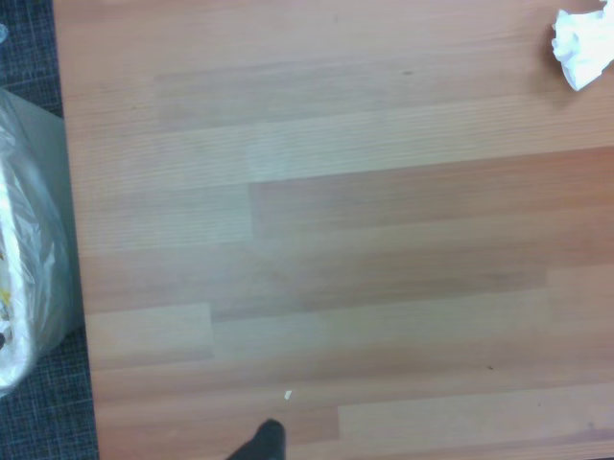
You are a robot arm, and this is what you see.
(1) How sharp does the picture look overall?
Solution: Slightly soft, but clear enough
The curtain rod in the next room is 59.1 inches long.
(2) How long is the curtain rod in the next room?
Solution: The curtain rod is 59.1 inches long.
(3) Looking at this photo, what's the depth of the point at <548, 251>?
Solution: approximately 39.5 cm
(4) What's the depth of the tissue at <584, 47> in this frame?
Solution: approximately 38.1 cm
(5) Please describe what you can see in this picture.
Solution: A wooden tabletop seen from above has a crumpled white piece of paper or tissue at the upper right and a few small specks on it, with a bin lined with a clear plastic bag at the left edge.
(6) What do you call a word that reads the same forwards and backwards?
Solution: A palindrome
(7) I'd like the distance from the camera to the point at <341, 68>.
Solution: approximately 39.1 cm
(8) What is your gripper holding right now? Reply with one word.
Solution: Nothing
